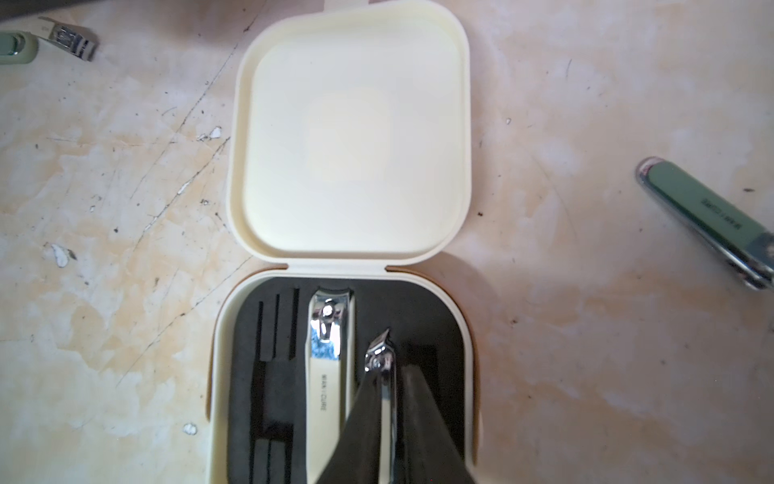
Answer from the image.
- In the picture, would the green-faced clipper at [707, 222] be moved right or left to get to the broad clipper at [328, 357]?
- left
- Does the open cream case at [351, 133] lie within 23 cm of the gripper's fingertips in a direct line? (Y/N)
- Y
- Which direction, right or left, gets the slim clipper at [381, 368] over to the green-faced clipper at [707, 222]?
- right
